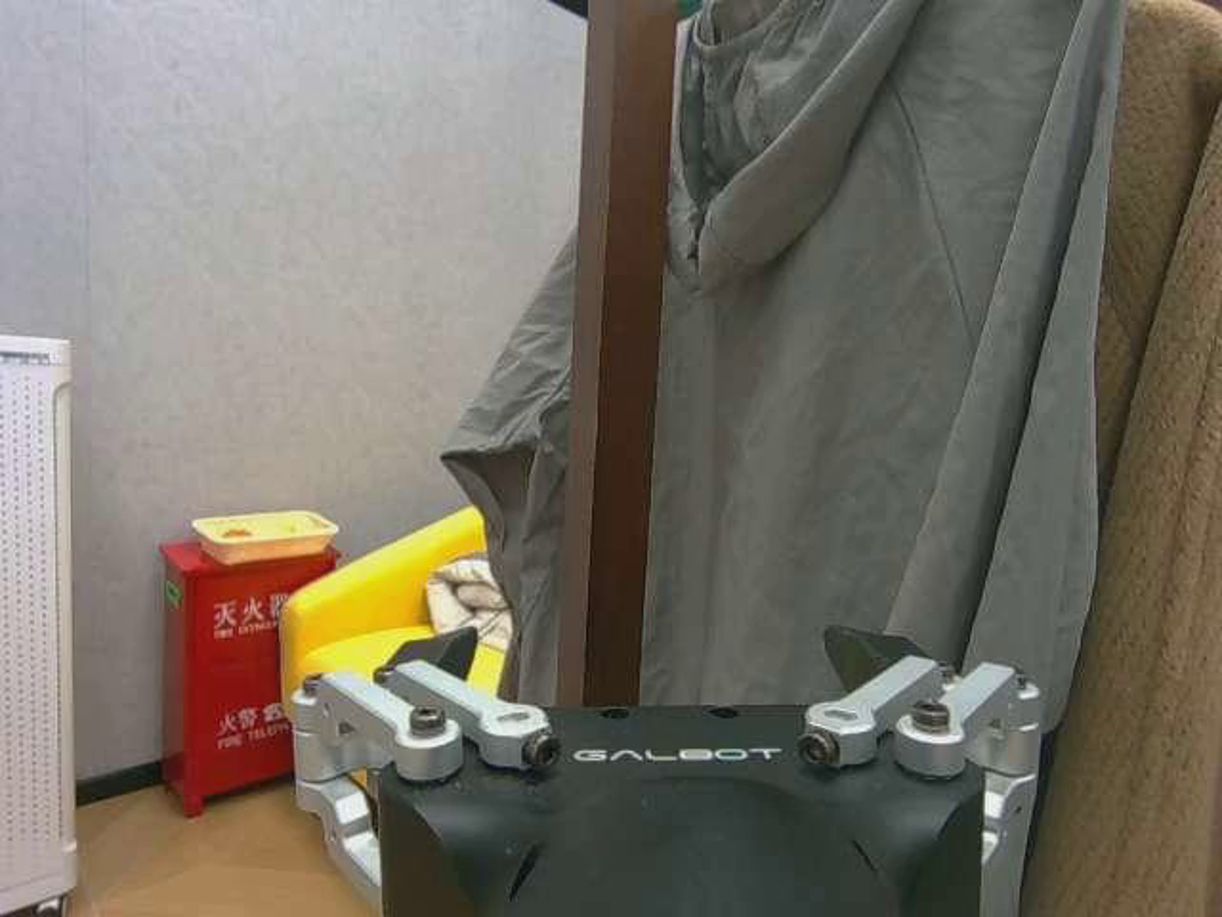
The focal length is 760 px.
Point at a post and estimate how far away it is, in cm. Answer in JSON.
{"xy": [631, 52], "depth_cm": 38.6}
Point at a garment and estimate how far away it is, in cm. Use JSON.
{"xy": [875, 438], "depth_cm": 33.5}
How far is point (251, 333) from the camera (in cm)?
183.1
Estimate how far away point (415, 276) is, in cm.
210.1
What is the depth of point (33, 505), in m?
1.253
